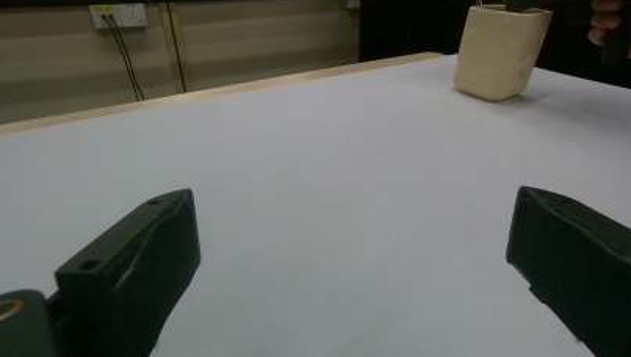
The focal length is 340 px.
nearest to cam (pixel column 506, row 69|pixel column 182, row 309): pixel column 182, row 309
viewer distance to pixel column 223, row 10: 1.41 m
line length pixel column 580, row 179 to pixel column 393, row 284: 0.22 m
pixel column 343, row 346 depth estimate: 0.17 m
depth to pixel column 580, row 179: 0.30 m
